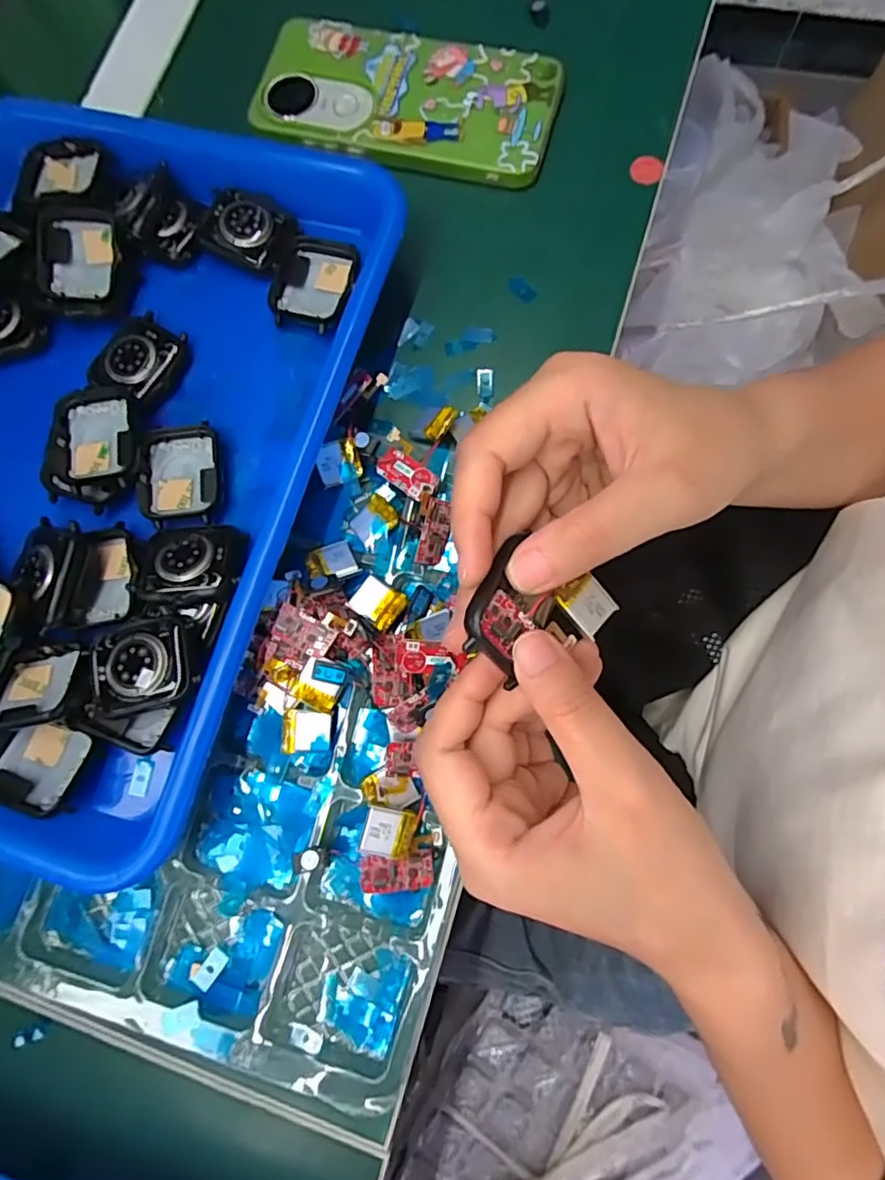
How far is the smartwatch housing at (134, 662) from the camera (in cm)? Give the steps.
Edge pixels: (139, 622), (139, 712)
Physical span ≈ 3.6 cm
Apparent span = 712 - 622 = 90 px
Focal length ≈ 580 px
Depth = focal length · physical span / apparent span = 580 · 3.6 / 90 = 23.2 cm
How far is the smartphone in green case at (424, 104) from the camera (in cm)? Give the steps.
Edge pixels: (263, 69), (554, 124)
Physical span ≈ 15.3 cm
Apparent span = √((554 - 263)² + (124 - 69)²) = 296 px
Depth = focal length · physical span / apparent span = 580 · 15.3 / 296 = 30.0 cm
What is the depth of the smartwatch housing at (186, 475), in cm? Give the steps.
Edge pixels: (181, 428), (180, 520)
Physical span ≈ 4.1 cm
Apparent span = √((181 - 180)² + (520 - 428)²) = 92 px
Depth = focal length · physical span / apparent span = 580 · 4.1 / 92 = 25.8 cm
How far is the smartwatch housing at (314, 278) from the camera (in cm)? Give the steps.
Edge pixels: (313, 239), (281, 325)
Physical span ≈ 4.4 cm
Apparent span = √((313 - 281)² + (325 - 239)²) = 92 px
Depth = focal length · physical span / apparent span = 580 · 4.4 / 92 = 27.7 cm
